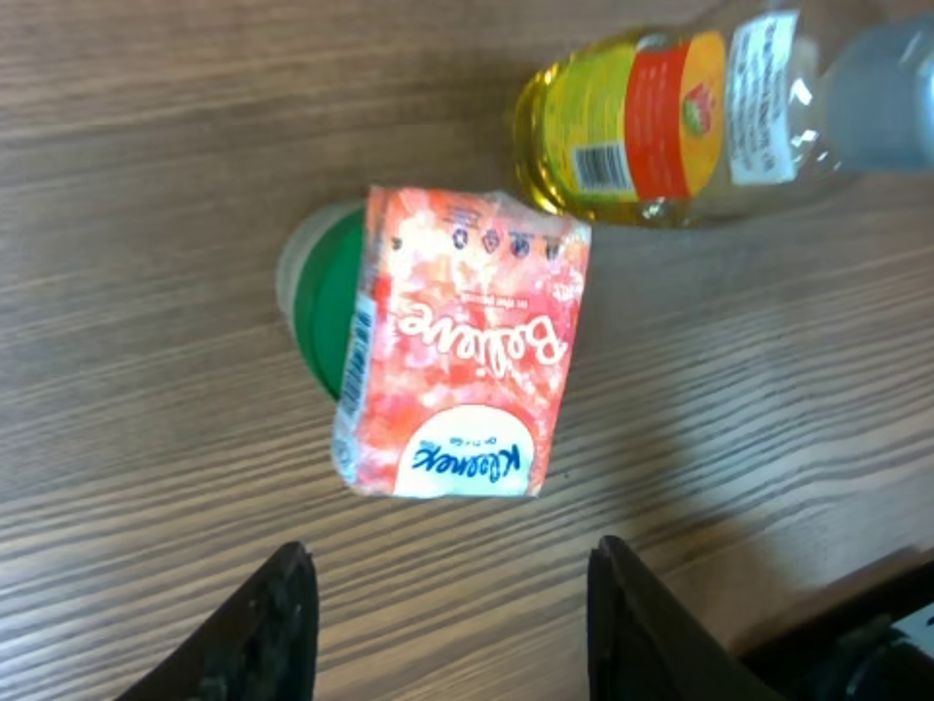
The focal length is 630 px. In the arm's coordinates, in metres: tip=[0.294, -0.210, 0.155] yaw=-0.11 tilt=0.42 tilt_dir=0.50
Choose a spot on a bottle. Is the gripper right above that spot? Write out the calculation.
Bottle: at (711, 119)
Where the gripper would land: (365, 441)
Gap right in the picture: about 0.090 m
Gap up in the picture: about 0.076 m
Picture right, in the arm's axes = (cos(yaw), sin(yaw)) = (cos(-0.11), sin(-0.11)) = (0.994, -0.110)
Picture up, in the arm's axes = (-sin(yaw), cos(yaw)) = (0.110, 0.994)
Move = gap right * picture right + gap up * picture up = 0.090 * (0.994, -0.110) + 0.076 * (0.110, 0.994) = (0.098, 0.066) m
Goal = tip + move = (0.294, -0.210) + (0.098, 0.066) = (0.392, -0.144) m
Length of the move = sqrt(0.098^2 + 0.066^2) = 0.118 m
Lined up (within 0.02 m)? 0.118 >= 0.02, so no
